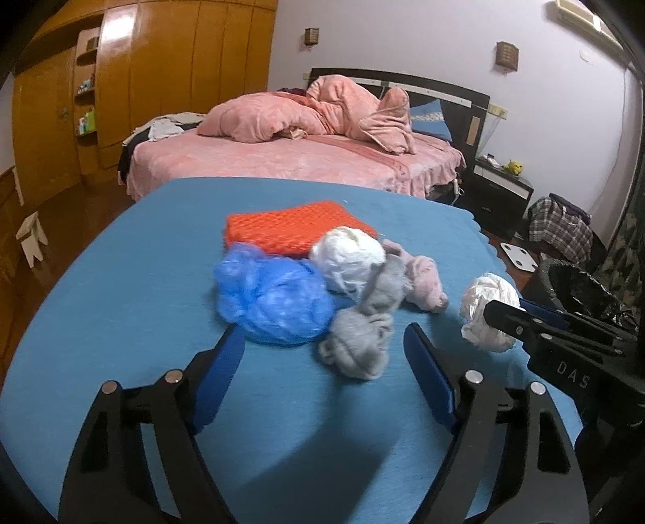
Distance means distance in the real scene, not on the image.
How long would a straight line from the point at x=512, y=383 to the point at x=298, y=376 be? 0.178 m
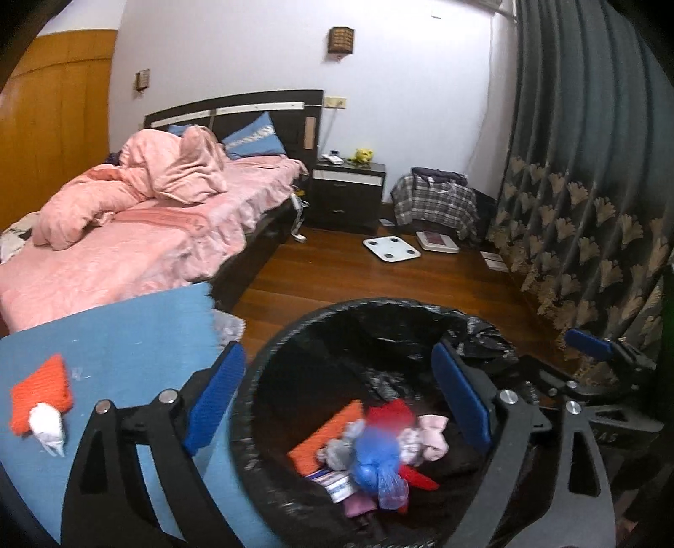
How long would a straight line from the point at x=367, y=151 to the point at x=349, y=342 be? 1.738 m
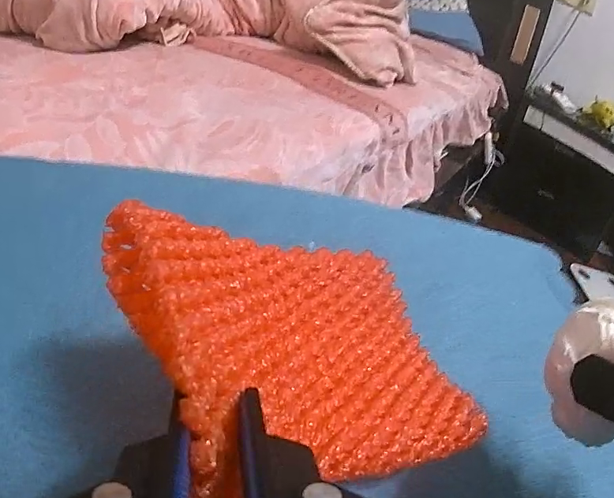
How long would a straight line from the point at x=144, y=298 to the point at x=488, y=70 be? 1.951 m
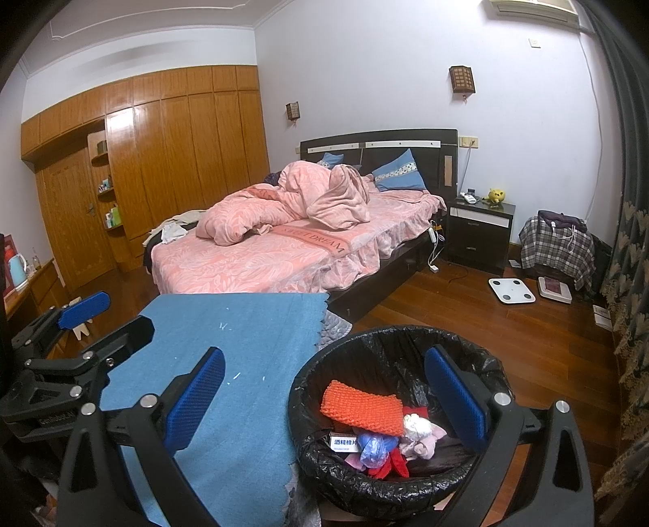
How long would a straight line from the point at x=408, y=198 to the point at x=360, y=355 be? 1.564 m
